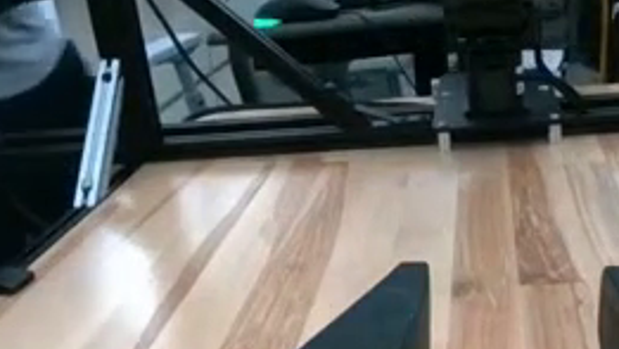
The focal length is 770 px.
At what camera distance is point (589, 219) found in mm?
548

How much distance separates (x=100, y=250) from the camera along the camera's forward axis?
63.1 centimetres

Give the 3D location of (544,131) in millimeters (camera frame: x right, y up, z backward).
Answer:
(227, 41, -722)

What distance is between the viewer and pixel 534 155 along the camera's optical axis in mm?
685

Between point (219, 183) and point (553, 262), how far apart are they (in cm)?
34.2

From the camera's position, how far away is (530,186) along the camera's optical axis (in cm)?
62.2

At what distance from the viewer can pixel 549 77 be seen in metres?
0.744

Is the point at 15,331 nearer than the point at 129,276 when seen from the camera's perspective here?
Yes

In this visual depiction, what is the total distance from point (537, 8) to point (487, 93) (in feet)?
0.308

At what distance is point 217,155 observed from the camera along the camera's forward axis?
811 mm

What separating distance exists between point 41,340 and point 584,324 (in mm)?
332

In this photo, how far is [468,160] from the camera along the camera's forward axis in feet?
2.305

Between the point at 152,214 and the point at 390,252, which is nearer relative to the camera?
the point at 390,252

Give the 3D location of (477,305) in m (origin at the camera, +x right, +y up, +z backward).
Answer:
(0.104, -0.080, -0.465)

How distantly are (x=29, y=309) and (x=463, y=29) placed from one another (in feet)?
1.393

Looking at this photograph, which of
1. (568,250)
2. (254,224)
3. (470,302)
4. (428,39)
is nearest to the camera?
(470,302)

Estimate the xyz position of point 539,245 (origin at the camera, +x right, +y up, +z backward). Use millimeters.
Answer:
(162, -50, -525)

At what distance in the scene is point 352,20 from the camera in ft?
3.700

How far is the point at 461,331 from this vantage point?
0.441 metres

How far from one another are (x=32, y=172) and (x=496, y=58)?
491 mm

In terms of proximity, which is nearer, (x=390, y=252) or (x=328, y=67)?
(x=390, y=252)

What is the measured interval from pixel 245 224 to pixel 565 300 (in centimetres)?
27.5

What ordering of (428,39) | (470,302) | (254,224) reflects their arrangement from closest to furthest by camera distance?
(470,302)
(254,224)
(428,39)
